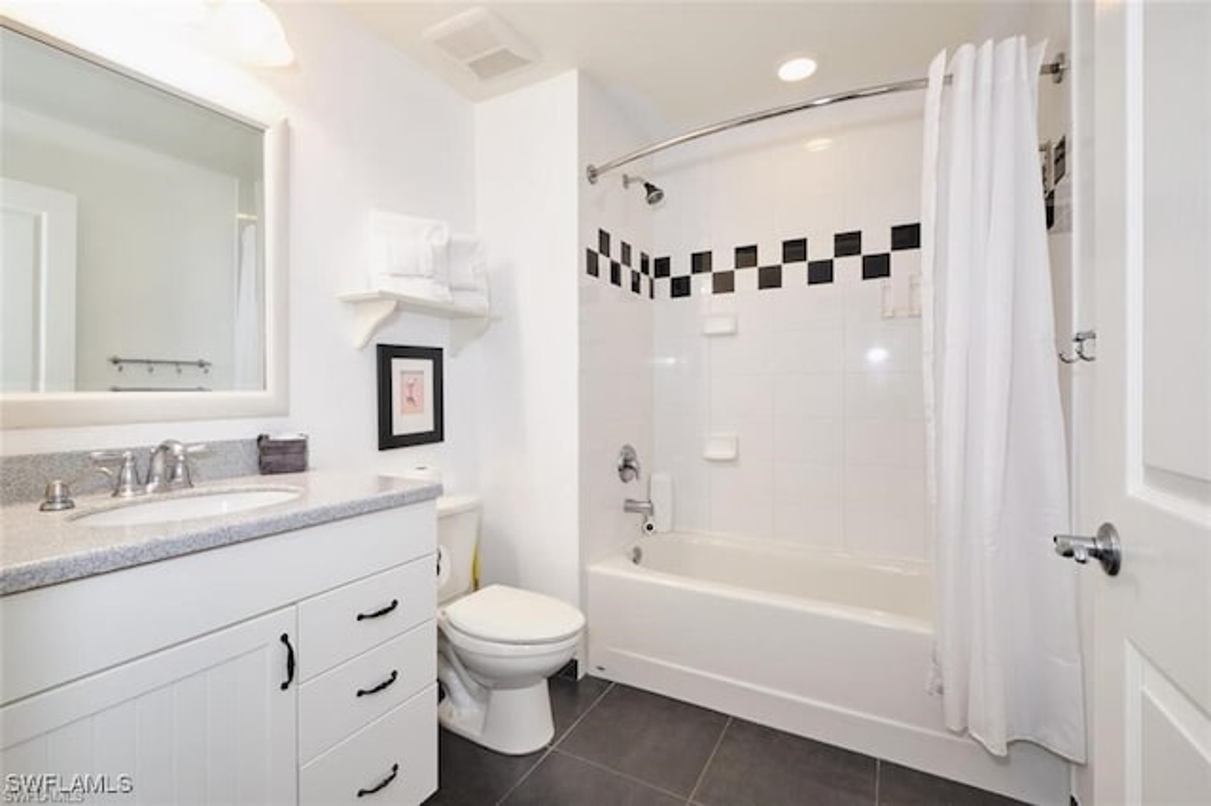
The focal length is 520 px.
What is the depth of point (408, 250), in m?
1.743
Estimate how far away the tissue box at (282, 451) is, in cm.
145.7
